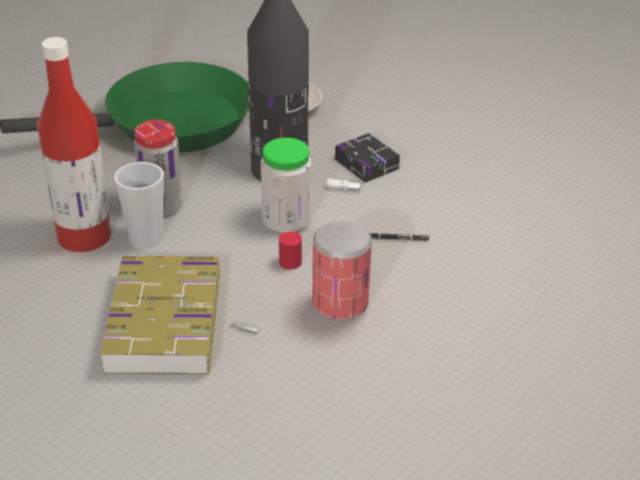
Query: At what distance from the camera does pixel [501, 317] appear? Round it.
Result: 1.4 m
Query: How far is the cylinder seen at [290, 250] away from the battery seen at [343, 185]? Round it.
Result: 0.2 m
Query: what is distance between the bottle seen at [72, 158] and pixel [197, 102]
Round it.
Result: 0.4 m
